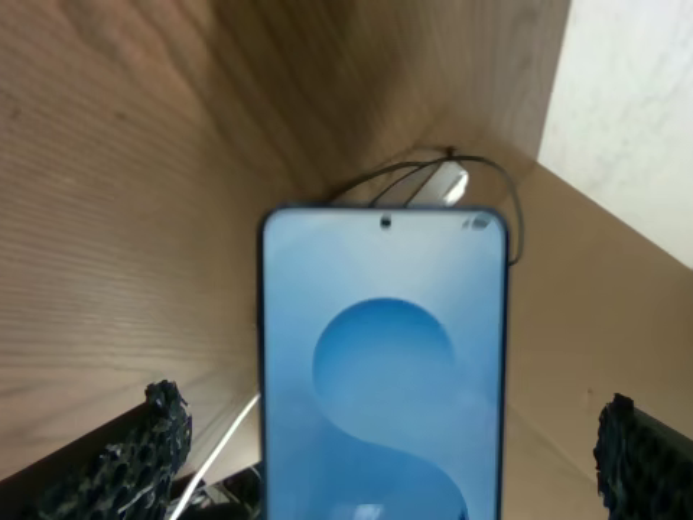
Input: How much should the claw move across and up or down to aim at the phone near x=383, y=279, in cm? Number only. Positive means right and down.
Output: (-0.3, -0.6)
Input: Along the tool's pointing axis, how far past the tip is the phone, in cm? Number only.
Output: 5.1
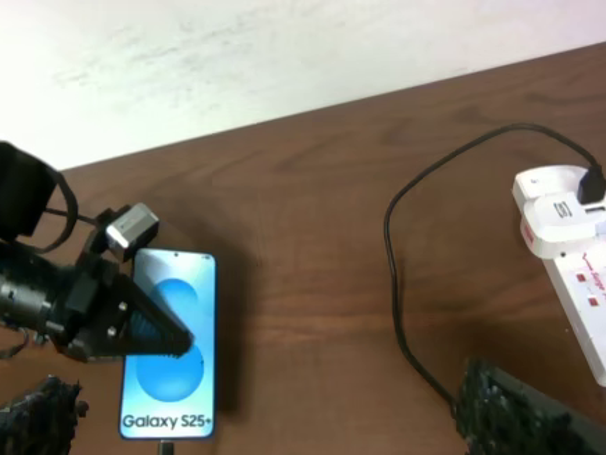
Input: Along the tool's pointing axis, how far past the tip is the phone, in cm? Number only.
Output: 20.5
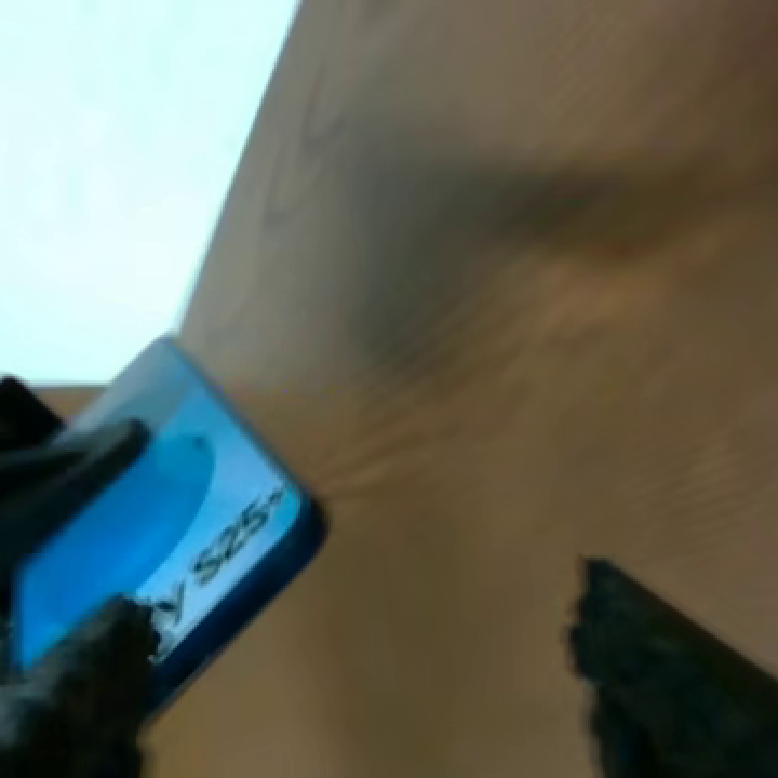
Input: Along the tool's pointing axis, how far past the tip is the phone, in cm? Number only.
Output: 6.2
